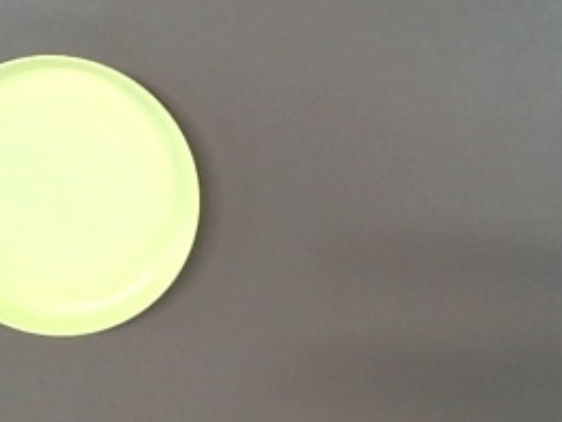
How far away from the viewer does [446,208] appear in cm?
56.9

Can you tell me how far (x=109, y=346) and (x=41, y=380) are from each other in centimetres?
5.4

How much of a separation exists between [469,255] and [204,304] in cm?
18.7

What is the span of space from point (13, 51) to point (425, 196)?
0.948 feet

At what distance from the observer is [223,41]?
536 mm

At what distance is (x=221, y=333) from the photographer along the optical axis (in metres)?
0.571

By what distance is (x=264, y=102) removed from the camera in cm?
54.5

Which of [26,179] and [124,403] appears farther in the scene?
[124,403]

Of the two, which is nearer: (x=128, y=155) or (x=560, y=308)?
(x=128, y=155)

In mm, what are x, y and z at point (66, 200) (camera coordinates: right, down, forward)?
(-143, -7, 541)

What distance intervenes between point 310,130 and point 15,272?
0.220 metres

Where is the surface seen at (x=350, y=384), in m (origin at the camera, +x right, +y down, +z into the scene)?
(0.049, 0.124, 0.585)

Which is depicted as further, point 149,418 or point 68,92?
point 149,418

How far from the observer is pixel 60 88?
526mm

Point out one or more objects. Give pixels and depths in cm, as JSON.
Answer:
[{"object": "yellow plate", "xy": [56, 196], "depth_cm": 54.0}]

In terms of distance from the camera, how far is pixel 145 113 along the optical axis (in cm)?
53.1

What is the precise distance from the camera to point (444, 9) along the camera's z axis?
21.44 inches

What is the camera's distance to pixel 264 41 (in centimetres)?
53.8
